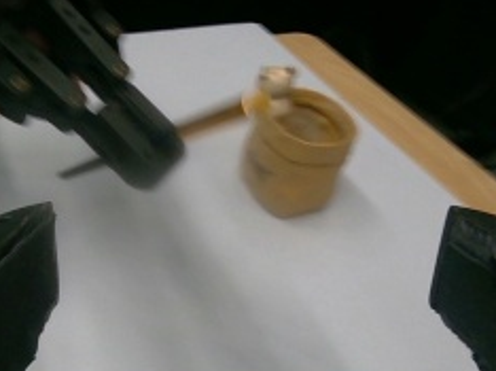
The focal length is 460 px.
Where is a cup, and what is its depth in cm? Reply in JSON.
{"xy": [295, 162], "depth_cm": 33.1}
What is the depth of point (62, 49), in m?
0.205
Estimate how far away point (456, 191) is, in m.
0.454
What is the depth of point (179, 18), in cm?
132.6
